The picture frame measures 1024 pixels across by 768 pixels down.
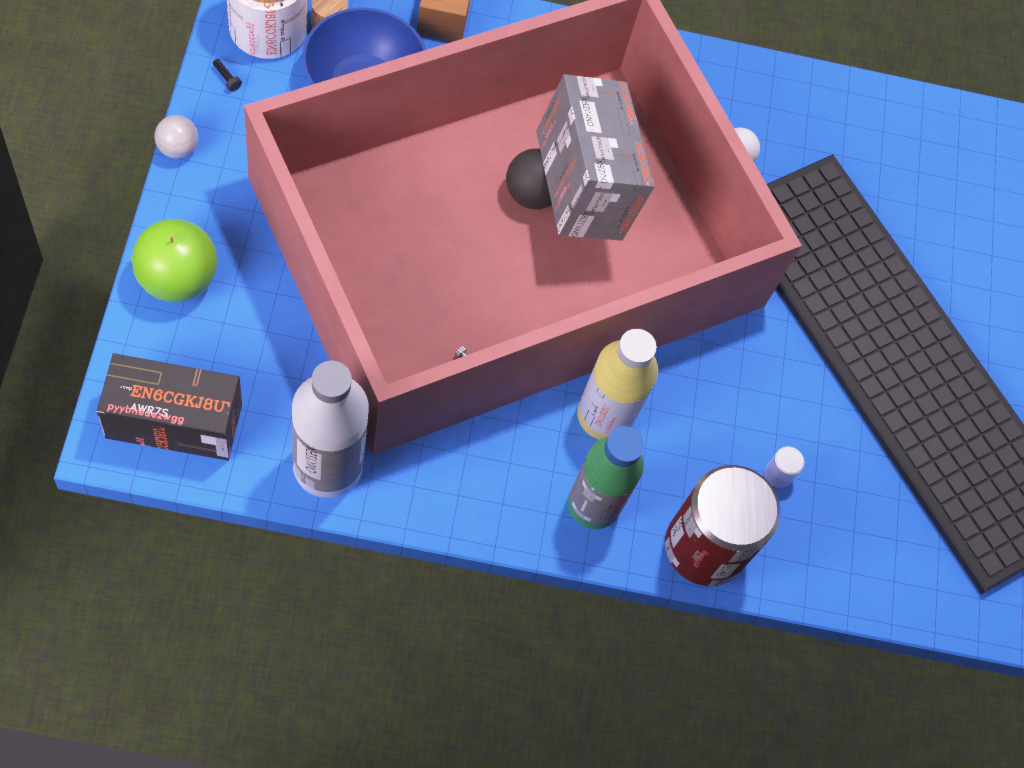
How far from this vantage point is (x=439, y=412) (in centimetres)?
131.9

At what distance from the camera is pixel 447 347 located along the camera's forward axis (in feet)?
4.564

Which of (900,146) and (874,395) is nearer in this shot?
(874,395)

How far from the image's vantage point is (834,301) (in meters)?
1.445

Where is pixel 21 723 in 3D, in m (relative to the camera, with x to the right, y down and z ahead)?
(-0.650, 0.450, 2.038)

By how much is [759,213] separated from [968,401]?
0.875 ft

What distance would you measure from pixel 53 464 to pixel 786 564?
1.223m

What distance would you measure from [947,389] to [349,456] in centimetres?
56.5

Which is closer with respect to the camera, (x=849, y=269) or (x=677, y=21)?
(x=849, y=269)

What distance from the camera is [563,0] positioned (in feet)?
8.611

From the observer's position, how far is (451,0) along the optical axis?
1493mm

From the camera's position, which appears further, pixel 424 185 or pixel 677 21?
pixel 677 21

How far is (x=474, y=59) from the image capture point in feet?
4.604

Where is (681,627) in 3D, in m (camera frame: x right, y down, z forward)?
(0.243, 0.349, 2.204)

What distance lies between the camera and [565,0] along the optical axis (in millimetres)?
2625

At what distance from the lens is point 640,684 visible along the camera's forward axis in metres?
2.163

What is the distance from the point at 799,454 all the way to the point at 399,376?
0.361 meters
